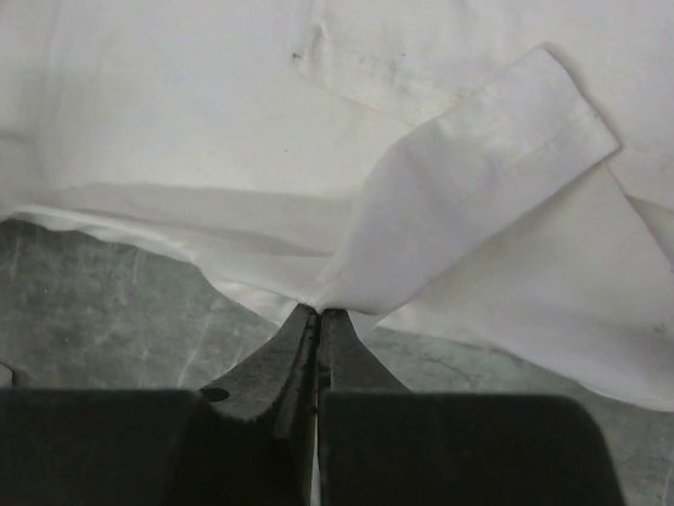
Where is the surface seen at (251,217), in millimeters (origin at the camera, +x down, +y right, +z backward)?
(-20, -48, -266)

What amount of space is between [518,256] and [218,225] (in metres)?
0.16

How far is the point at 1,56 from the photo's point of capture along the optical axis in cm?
36.1

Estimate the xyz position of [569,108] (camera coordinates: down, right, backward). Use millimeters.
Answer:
(-55, 89, -180)

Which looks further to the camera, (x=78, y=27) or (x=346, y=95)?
(x=78, y=27)

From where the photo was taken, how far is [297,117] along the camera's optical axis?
0.25 m

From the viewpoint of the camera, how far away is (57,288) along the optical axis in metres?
0.39

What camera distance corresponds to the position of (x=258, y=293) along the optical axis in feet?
0.81

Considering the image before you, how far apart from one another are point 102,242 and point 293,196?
174 millimetres

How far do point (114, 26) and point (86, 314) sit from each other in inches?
8.44

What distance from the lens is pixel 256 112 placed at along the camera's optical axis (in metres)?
0.26

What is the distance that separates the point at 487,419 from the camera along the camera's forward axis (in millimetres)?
32

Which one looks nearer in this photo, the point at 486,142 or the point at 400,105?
the point at 486,142

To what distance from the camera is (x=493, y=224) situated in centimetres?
18.7

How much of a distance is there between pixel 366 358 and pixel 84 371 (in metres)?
0.38

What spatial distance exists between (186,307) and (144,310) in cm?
4.3

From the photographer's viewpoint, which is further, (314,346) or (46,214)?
(46,214)

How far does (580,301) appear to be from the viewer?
18.8 cm

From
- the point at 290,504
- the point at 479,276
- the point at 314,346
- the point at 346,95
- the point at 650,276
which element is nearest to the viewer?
the point at 290,504

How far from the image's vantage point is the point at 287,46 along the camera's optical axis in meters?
0.24

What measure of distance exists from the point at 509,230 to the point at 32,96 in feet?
1.16

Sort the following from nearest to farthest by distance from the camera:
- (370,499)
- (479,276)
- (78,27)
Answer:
(370,499) → (479,276) → (78,27)

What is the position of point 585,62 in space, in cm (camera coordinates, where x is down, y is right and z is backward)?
(-7.6, 9.9, -18.8)
